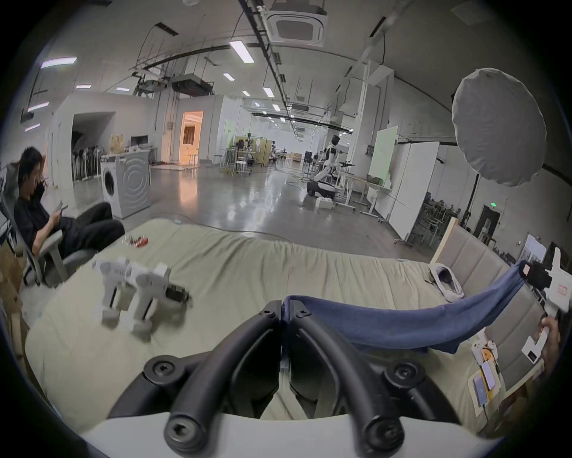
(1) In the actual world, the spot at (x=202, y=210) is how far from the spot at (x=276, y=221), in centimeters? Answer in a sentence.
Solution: A straight line from the spot at (x=202, y=210) to the spot at (x=276, y=221) would be 109 cm long.
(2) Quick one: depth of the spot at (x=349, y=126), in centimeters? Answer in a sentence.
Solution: The range from the camera to the spot at (x=349, y=126) is 567 cm.
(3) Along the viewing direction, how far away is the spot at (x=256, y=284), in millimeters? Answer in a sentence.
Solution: The spot at (x=256, y=284) is at a depth of 595 mm.
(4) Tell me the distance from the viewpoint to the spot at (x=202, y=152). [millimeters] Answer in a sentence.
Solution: Relative to the camera, the spot at (x=202, y=152) sits at a depth of 5674 mm.
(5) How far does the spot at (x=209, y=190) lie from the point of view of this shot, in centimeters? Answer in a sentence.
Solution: In this image, the depth of the spot at (x=209, y=190) is roughly 323 cm.
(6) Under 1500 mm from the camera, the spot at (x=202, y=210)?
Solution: Nope
